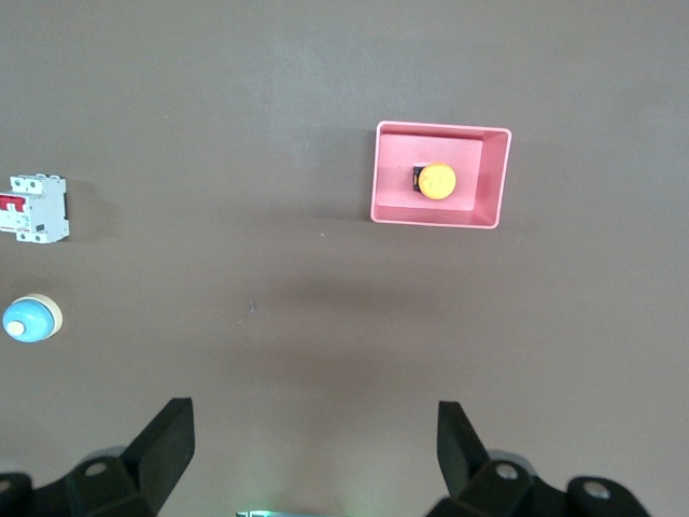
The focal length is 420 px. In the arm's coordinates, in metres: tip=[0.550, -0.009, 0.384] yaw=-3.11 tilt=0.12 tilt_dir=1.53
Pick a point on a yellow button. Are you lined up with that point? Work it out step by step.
Yellow button: pixel (436, 178)
Spot straight below the gripper: (338, 235)
Gap right in the picture: about 0.107 m
Gap up in the picture: about 0.076 m
Picture right, in the arm's axes = (cos(yaw), sin(yaw)) = (cos(-3.11), sin(-3.11)) = (-1.000, -0.032)
Picture up, in the arm's axes = (-sin(yaw), cos(yaw)) = (0.032, -1.000)
Move = gap right * picture right + gap up * picture up = 0.107 * (-1.000, -0.032) + 0.076 * (0.032, -1.000) = (-0.105, -0.079) m
New position = tip + move = (0.550, -0.009) + (-0.105, -0.079) = (0.445, -0.088) m
Distance to move = sqrt((-0.105)^2 + (-0.079)^2) = 0.131 m
Lined up (within 0.02 m)? 0.131 >= 0.02, so no
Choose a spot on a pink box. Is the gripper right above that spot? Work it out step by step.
Pink box: pixel (475, 151)
Spot straight below the gripper: (338, 235)
Gap right in the picture: about 0.171 m
Gap up in the picture: about 0.104 m
Picture right, in the arm's axes = (cos(yaw), sin(yaw)) = (cos(-3.11), sin(-3.11)) = (-1.000, -0.032)
Picture up, in the arm's axes = (-sin(yaw), cos(yaw)) = (0.032, -1.000)
Move = gap right * picture right + gap up * picture up = 0.171 * (-1.000, -0.032) + 0.104 * (0.032, -1.000) = (-0.168, -0.109) m
New position = tip + move = (0.550, -0.009) + (-0.168, -0.109) = (0.382, -0.118) m
Distance to move = sqrt((-0.168)^2 + (-0.109)^2) = 0.200 m
Lined up (within 0.02 m)? 0.200 >= 0.02, so no
